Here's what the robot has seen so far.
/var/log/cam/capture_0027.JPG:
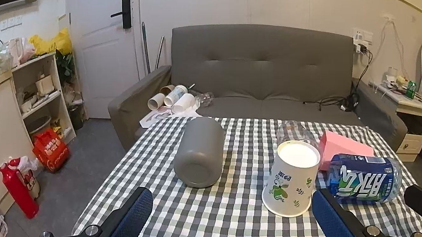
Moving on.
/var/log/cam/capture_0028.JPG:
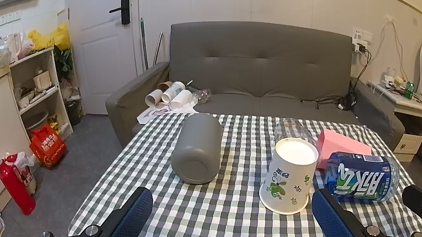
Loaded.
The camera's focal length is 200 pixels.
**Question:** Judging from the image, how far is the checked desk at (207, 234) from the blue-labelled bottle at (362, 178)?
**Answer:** 21.0 centimeters or so.

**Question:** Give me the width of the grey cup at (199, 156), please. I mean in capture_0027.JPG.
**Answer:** Approximately 6.4 centimeters.

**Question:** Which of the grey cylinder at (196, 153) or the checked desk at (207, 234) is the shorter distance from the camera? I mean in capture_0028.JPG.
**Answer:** The checked desk is nearer the lens.

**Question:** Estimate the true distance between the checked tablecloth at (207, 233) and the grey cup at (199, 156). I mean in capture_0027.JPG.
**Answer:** Estimated: 10.0 centimeters.

